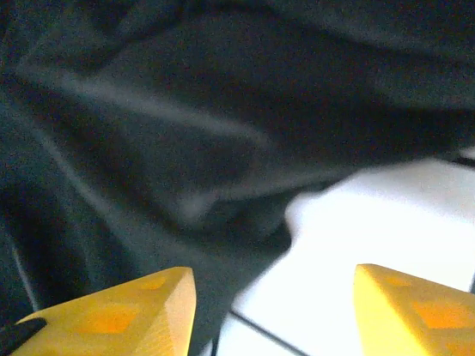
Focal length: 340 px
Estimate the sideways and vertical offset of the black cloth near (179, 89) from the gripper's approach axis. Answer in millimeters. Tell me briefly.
The gripper should go 39 millimeters left and 35 millimeters up.

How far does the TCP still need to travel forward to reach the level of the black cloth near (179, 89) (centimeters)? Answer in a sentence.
In the pointing direction, the distance still to close between the jaws and the black cloth near (179, 89) is 7.1 centimeters.

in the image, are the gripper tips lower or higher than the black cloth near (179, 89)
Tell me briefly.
The gripper tips are lower in the image.

